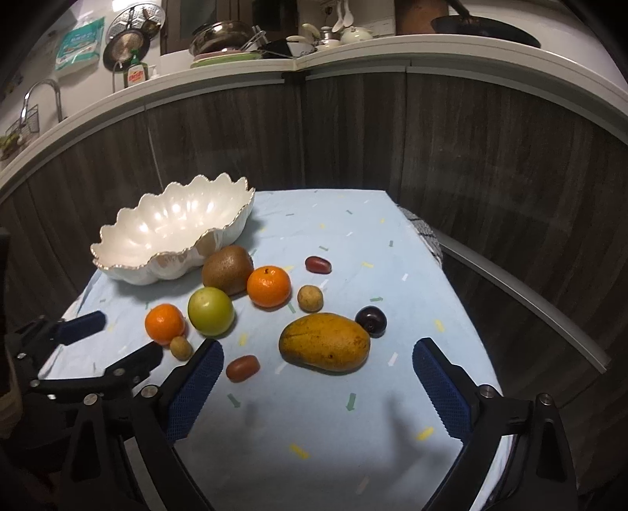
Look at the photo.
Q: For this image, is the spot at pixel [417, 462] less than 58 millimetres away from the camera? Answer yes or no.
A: No
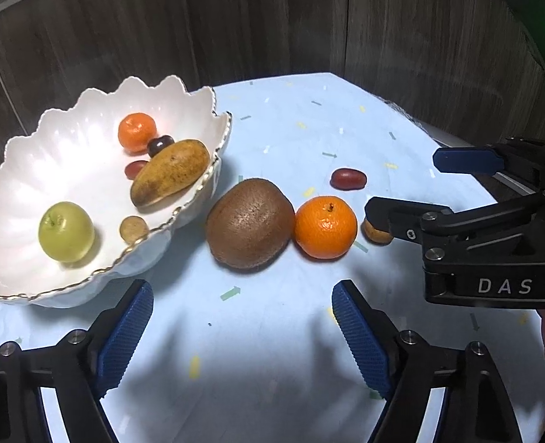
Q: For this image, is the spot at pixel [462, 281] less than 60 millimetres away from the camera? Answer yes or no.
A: No
